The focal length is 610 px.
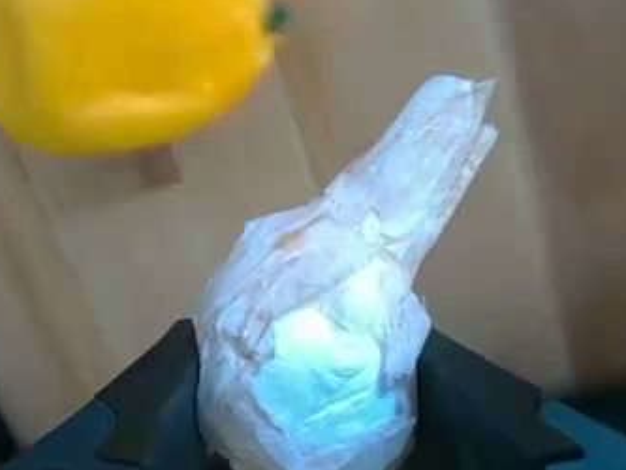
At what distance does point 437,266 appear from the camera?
6.58 inches

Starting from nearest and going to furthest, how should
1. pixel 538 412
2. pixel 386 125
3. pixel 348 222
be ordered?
pixel 538 412 < pixel 348 222 < pixel 386 125

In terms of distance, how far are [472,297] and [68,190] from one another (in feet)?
0.380

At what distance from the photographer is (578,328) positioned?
17.1 centimetres

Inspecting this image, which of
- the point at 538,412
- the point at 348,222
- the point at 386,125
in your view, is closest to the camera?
the point at 538,412

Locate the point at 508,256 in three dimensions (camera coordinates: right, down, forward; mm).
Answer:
(50, 6, 165)

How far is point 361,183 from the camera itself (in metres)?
0.108

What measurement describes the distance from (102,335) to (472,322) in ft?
0.360

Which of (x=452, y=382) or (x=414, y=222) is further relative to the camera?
(x=414, y=222)

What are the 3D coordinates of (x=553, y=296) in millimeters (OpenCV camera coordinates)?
(63, 16, 168)

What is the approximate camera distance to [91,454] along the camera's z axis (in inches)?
2.30

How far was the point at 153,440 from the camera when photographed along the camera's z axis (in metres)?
0.061

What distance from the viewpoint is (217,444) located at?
0.089m

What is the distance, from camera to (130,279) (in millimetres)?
176

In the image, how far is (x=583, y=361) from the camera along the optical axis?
174mm

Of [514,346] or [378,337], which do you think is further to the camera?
[514,346]

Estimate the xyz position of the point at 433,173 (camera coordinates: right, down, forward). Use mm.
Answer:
(20, -10, 108)

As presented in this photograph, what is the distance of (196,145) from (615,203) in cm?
10.6

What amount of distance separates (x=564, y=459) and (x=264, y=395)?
38mm

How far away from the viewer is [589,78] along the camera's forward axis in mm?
147

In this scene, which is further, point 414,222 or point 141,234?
point 141,234

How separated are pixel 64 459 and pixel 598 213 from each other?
0.465 feet

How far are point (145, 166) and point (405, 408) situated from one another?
0.103 meters
